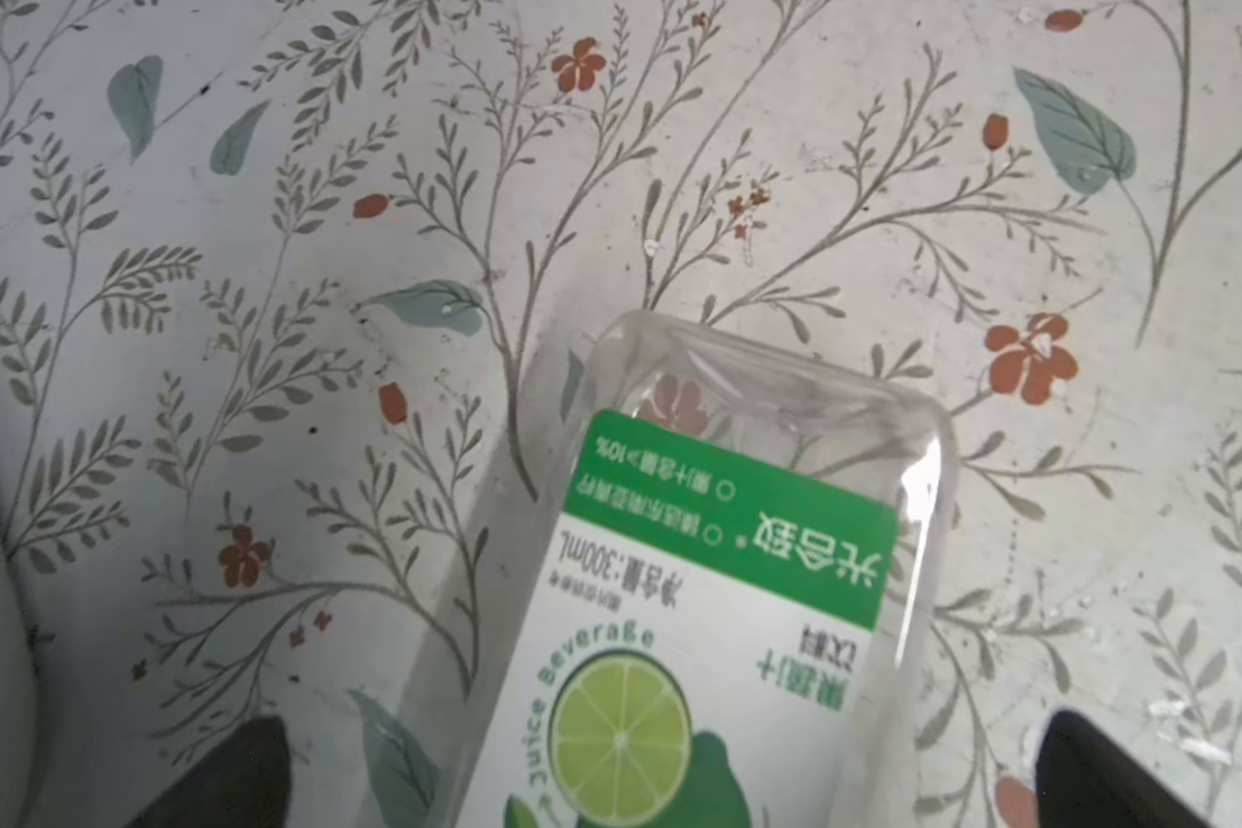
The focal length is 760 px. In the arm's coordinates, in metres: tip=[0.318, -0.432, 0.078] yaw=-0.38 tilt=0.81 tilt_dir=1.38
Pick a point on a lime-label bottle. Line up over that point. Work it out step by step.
Lime-label bottle: pixel (700, 587)
Going straight down, the gripper lands at: (681, 736)
Gap right in the picture ~ 0.004 m
Gap up in the picture ~ 0.020 m
Picture right, in the arm's axes = (cos(yaw), sin(yaw)) = (cos(-0.38), sin(-0.38)) = (0.929, -0.371)
Picture up, in the arm's axes = (-sin(yaw), cos(yaw)) = (0.371, 0.929)
Move = gap right * picture right + gap up * picture up = 0.004 * (0.929, -0.371) + 0.020 * (0.371, 0.929) = (0.011, 0.017) m
Goal = tip + move = (0.318, -0.432) + (0.011, 0.017) = (0.329, -0.415) m
Distance to move = sqrt(0.011**2 + 0.017**2) = 0.02025 m
Lined up before the move (within 0.02 m)? 0.02025 >= 0.02, so no
